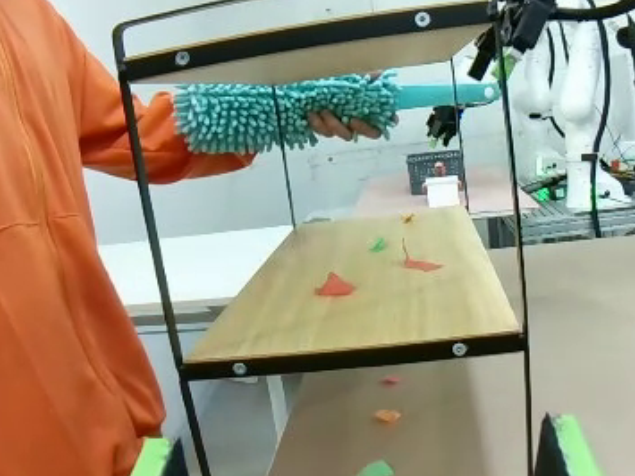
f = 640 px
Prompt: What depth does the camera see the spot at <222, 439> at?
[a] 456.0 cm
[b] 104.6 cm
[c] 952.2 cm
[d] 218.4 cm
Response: d

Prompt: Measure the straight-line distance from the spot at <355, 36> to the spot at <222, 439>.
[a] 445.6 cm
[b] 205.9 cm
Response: b

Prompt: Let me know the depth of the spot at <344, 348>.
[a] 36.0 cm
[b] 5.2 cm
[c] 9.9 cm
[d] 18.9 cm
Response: a

